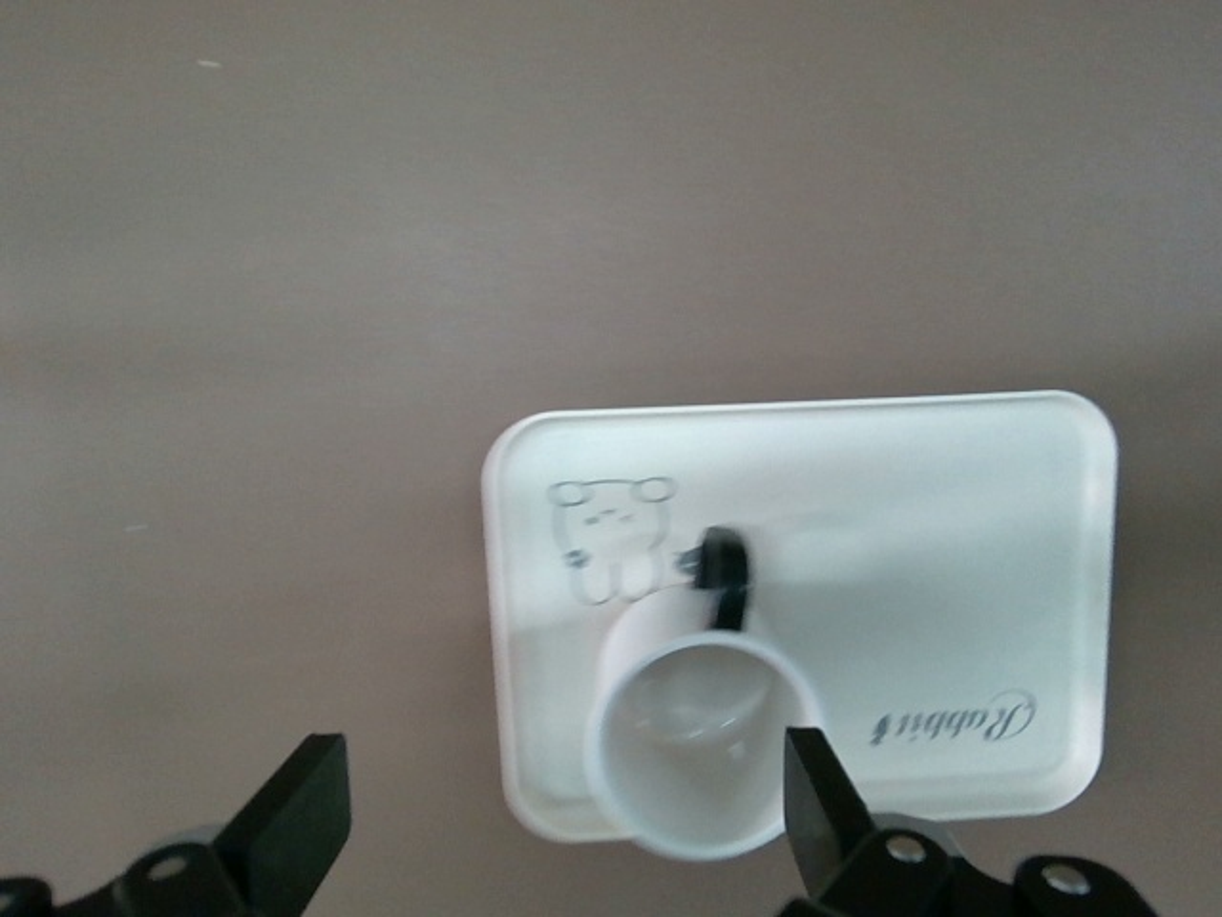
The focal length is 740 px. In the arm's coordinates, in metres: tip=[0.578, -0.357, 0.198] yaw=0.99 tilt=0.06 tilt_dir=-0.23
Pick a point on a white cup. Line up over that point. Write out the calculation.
White cup: pixel (697, 702)
Where the gripper would land: (587, 532)
Offset right in the image ≈ 0.054 m
Offset up in the image ≈ -0.089 m
Image right, in the arm's axes = (cos(yaw), sin(yaw)) = (cos(0.99), sin(0.99)) = (0.549, 0.836)
Image up, in the arm's axes = (-sin(yaw), cos(yaw)) = (-0.836, 0.549)
Move = offset right * image right + offset up * image up = 0.054 * (0.549, 0.836) + (-0.089) * (-0.836, 0.549) = (0.104, -0.004) m
New position = tip + move = (0.578, -0.357) + (0.104, -0.004) = (0.682, -0.361) m
Distance to move = sqrt(0.104^2 + (-0.004)^2) = 0.104 m
Lined up before the move (within 0.02 m)? 0.104 >= 0.02, so no
